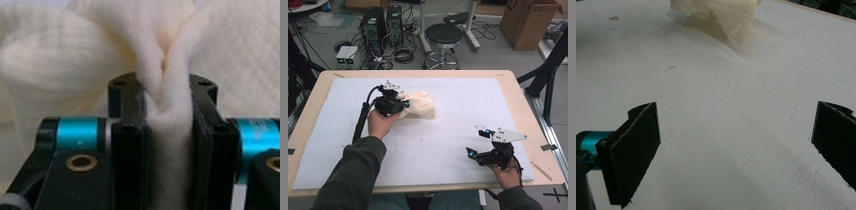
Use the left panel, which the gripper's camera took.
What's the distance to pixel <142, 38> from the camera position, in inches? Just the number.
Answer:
3.9
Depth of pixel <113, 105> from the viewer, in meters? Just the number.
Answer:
0.095
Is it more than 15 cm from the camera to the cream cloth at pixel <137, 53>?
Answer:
No
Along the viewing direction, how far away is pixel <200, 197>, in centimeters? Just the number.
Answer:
8.2
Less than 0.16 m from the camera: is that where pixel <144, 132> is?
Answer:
Yes
